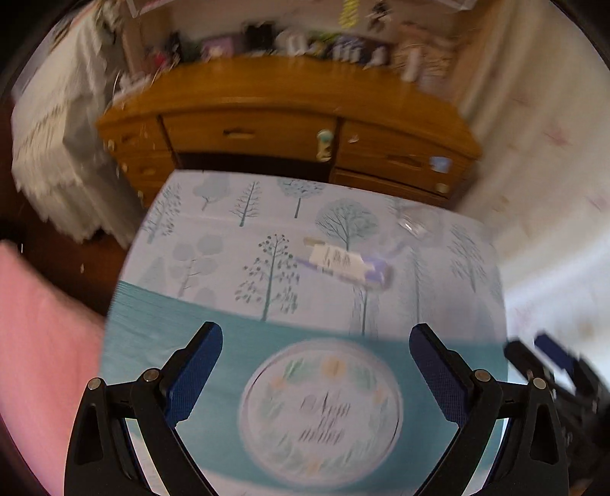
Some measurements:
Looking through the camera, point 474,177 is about 46.6cm away.
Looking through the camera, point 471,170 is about 47.7cm away.
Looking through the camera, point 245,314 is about 29.6cm away.
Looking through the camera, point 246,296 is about 30.7cm away.
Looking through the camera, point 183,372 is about 7.1cm away.
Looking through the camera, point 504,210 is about 36.4cm away.
